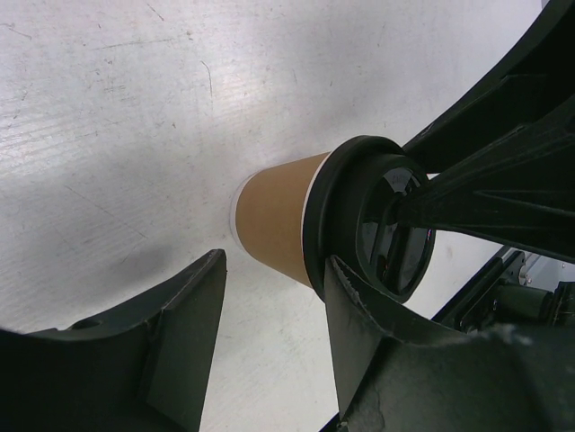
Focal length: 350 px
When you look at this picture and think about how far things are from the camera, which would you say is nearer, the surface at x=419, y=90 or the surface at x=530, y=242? The surface at x=530, y=242 is nearer the lens.
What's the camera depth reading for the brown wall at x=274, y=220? That's 7.0 in.
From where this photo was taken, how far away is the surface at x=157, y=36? Around 7.7 in.
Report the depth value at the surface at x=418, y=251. Somewhere near 7.1 in.
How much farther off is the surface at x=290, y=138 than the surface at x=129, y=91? Roughly 2.6 in farther from the camera.
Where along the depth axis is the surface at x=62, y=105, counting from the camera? About 6.7 in.
